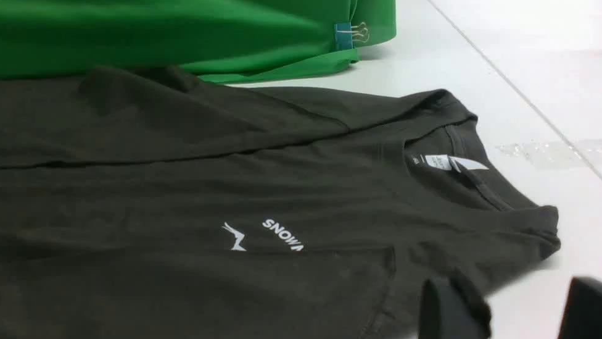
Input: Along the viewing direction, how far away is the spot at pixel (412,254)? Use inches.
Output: 14.7 in
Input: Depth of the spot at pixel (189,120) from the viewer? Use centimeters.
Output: 54.2 cm
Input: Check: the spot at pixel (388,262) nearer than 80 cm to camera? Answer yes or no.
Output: yes
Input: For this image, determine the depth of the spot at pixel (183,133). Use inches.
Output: 20.7 in
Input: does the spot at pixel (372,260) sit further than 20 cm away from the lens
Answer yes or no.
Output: yes
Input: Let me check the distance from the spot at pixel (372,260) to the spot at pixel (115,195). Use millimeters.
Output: 212 mm
